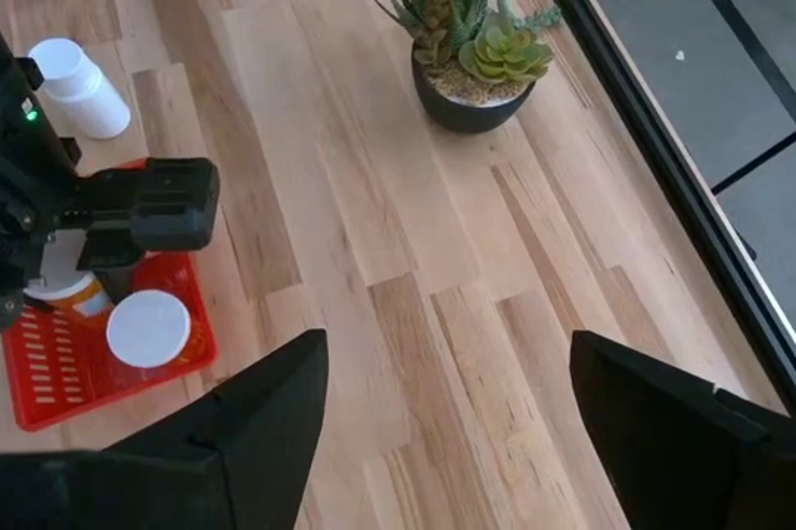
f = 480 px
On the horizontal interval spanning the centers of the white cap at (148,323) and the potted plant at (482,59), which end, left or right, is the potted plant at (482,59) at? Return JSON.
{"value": "right"}

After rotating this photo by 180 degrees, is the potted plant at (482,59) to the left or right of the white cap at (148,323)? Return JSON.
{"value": "left"}

